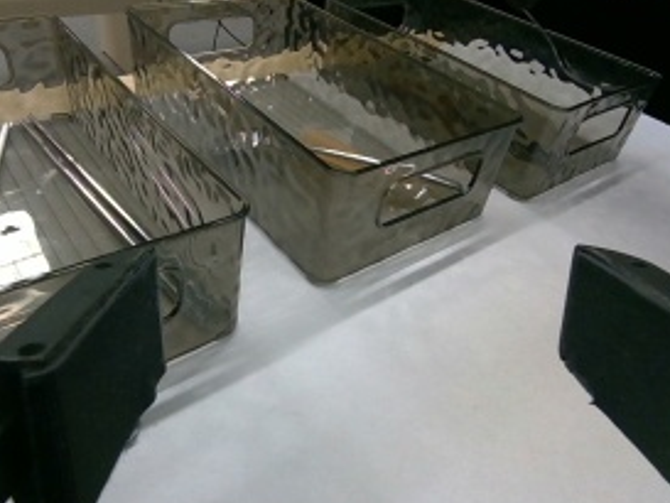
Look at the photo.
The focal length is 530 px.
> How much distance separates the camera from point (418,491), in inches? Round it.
around 9in
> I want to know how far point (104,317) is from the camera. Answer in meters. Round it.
around 0.08m
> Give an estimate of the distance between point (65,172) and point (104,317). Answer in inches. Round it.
around 12in
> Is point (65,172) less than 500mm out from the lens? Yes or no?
yes
